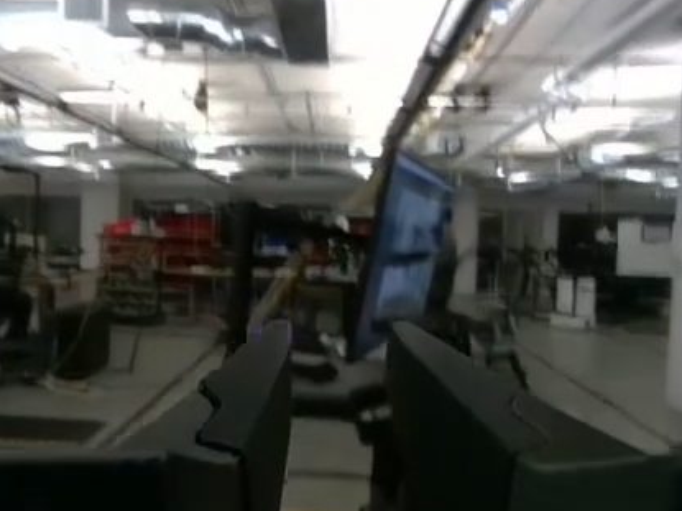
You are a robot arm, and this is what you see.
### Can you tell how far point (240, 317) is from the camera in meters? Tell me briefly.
The camera depth at point (240, 317) is 1.20 m.

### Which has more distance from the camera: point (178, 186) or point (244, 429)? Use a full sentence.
Between point (244, 429) and point (178, 186), the more distant from the lens is point (178, 186).

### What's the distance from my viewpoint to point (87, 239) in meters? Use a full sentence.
From the viewpoint of this photo, point (87, 239) is 4.89 m away.

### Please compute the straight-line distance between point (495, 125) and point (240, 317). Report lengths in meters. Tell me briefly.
distance from point (495, 125) to point (240, 317) is roughly 4.24 m

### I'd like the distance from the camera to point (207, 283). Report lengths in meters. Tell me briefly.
The camera depth at point (207, 283) is 5.40 m.

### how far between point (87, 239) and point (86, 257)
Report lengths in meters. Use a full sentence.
Point (86, 257) lies at a distance from point (87, 239) of about 0.18 m.

